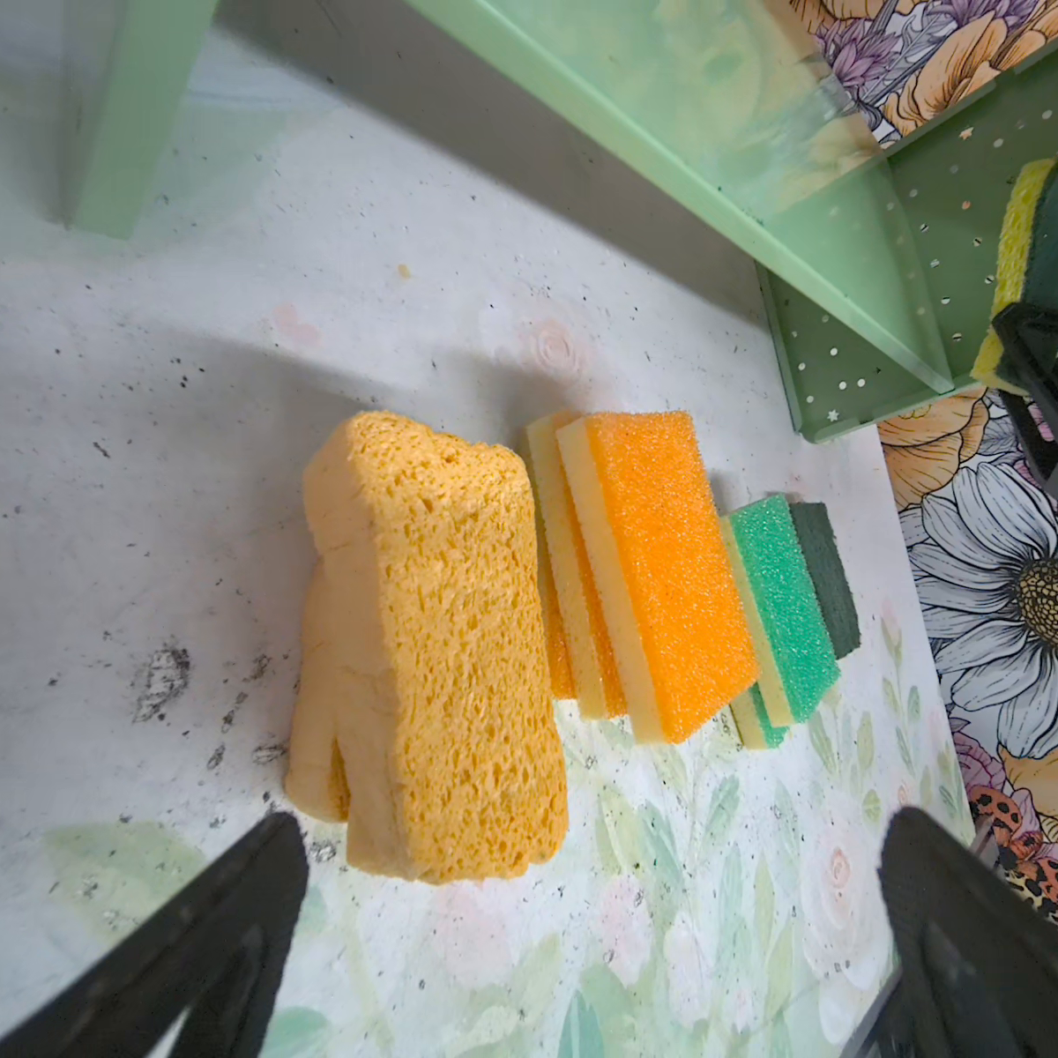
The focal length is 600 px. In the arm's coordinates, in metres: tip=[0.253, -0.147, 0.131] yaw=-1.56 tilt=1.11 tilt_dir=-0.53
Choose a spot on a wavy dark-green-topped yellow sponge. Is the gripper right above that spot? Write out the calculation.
Wavy dark-green-topped yellow sponge: pixel (1051, 207)
Where the gripper would land: (387, 835)
Offset right in the image ~ 0.259 m
Offset up in the image ~ 0.271 m
Image right, in the arm's axes = (cos(yaw), sin(yaw)) = (cos(-1.56), sin(-1.56)) = (0.011, -1.000)
Image up, in the arm's axes = (-sin(yaw), cos(yaw)) = (1.000, 0.011)
Move = offset right * image right + offset up * image up = 0.259 * (0.011, -1.000) + 0.271 * (1.000, 0.011) = (0.274, -0.256) m
Goal = tip + move = (0.253, -0.147) + (0.274, -0.256) = (0.527, -0.403) m
Length of the move = sqrt(0.274**2 + (-0.256)**2) = 0.375 m
Lined up (within 0.02 m)? 0.375 >= 0.02, so no
